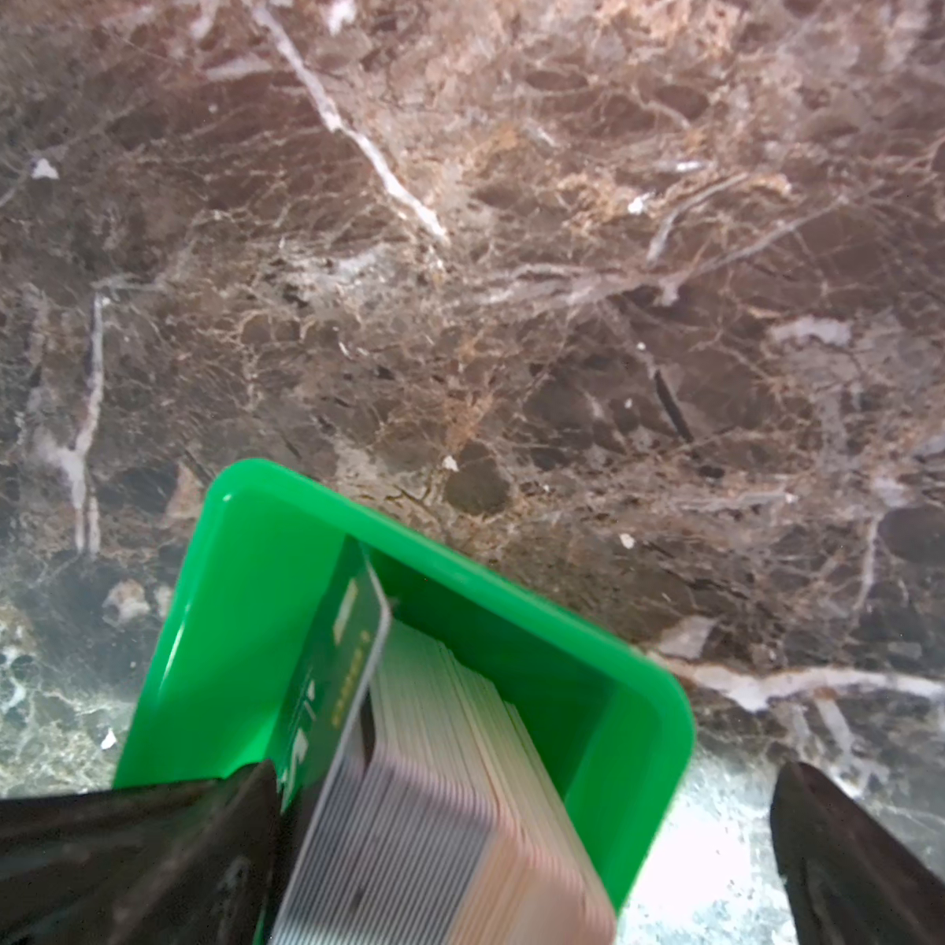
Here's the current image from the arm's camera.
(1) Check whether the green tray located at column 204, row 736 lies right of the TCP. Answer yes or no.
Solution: No
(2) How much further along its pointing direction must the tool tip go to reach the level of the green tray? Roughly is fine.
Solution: Approximately 21 mm
